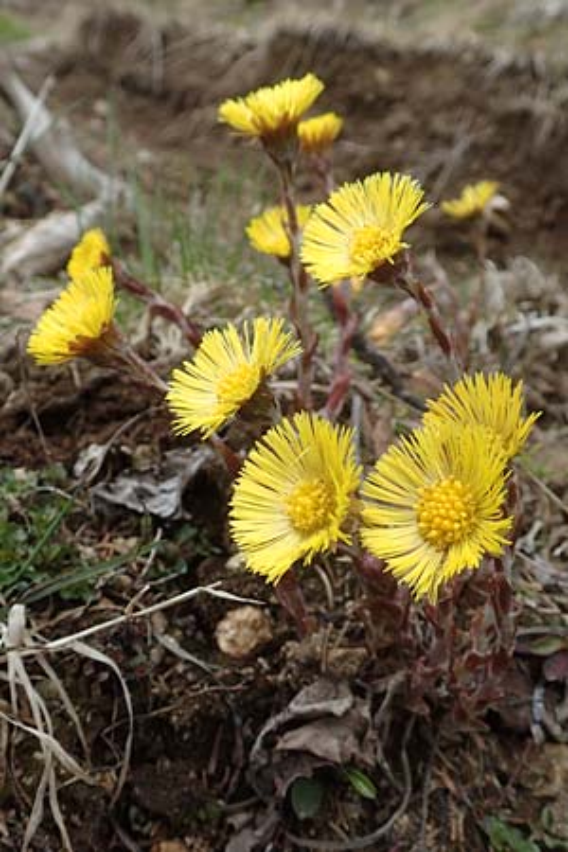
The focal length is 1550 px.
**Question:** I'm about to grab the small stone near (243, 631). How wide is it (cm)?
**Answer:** Something like 1.0 cm.

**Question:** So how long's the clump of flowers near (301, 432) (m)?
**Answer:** Approximately 0.116 m.

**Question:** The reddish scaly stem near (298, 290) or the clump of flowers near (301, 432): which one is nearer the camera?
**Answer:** The clump of flowers, I think.

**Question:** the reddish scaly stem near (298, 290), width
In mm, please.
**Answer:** Around 3 mm across.

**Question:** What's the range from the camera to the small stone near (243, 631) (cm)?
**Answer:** Roughly 32.2 cm.

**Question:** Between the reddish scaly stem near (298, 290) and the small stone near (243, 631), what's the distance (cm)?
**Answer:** Approximately 7.4 cm.

